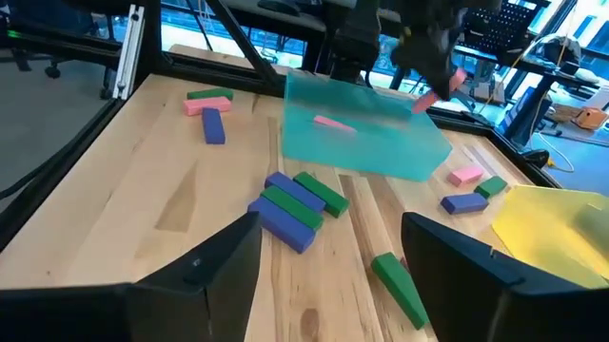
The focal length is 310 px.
An arrow drawn on the photo from the blue block @ column 280, row 222 to the green block @ column 394, row 275 points which way horizontally, left or right?
right
To move the view from the green block @ column 394, row 275 over to the blue block @ column 280, row 222, should the camera pan left or right?
left
